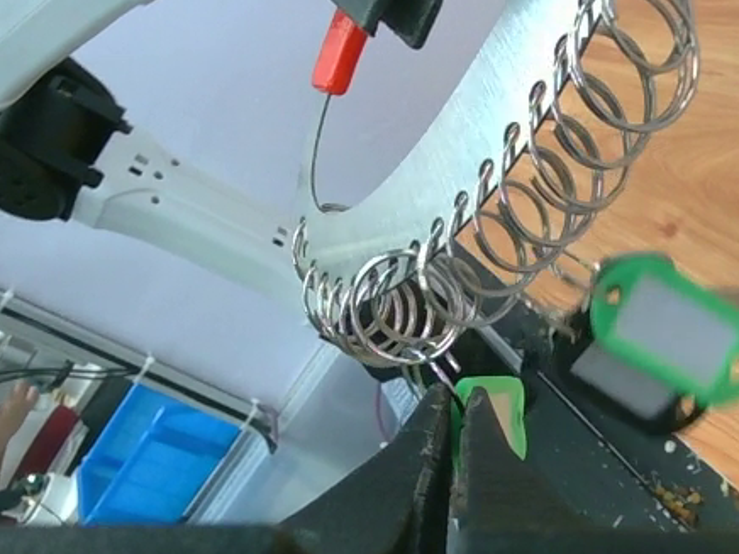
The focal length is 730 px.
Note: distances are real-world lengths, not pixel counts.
distance from the spot at (611, 498) to the spot at (261, 31) is roughly 60.4 centimetres
The spot at (166, 373) sits 89.4 centimetres from the camera.
Relative to the camera, the spot at (114, 260) sits at a depth of 84.9 centimetres.
The distance between the lens and the spot at (611, 498) is 44.6 centimetres.
The distance from the camera to the spot at (500, 449) is 10.5 centimetres.
